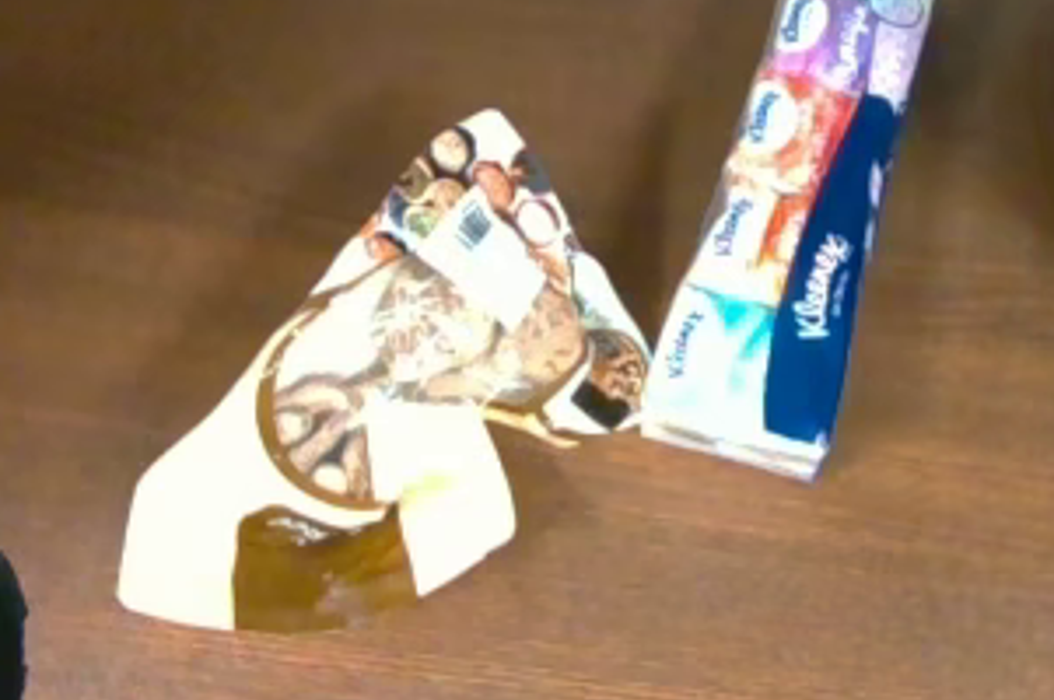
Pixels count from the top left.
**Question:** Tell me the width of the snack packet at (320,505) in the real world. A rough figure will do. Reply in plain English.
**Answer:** For the snack packet at (320,505), the width is 119 mm.

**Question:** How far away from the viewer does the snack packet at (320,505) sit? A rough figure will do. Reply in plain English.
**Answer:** The snack packet at (320,505) is at a depth of 423 mm.

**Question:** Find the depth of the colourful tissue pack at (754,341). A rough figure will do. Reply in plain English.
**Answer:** From where the picture was taken, the colourful tissue pack at (754,341) is about 440 mm away.

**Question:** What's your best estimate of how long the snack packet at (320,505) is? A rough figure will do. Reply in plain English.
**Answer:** In real life, the snack packet at (320,505) is about 191 mm long.

